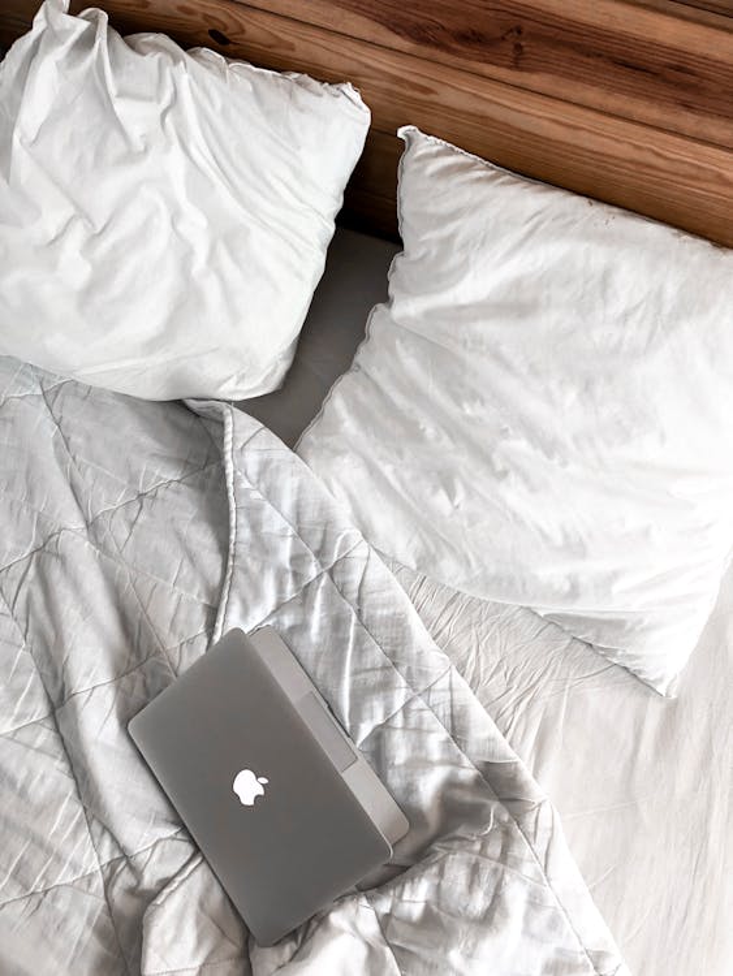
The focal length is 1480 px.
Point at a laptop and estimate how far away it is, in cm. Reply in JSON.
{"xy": [268, 781], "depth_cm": 161.2}
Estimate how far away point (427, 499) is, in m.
1.714
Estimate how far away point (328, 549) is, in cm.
173.2
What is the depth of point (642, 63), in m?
1.573
